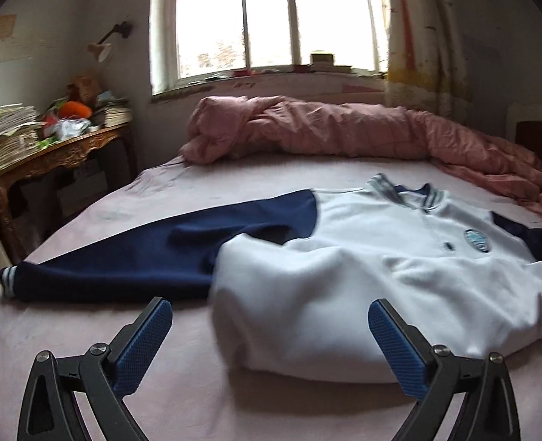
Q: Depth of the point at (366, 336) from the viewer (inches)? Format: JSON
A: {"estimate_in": 5.3}
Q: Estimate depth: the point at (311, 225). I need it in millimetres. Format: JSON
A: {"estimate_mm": 354}
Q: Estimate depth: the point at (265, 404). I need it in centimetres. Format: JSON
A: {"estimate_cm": 13.2}
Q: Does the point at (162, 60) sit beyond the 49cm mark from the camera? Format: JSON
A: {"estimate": true}
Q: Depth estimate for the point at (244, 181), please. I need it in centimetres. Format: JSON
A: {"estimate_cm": 57.4}
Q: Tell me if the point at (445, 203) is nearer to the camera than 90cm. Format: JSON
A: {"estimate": true}
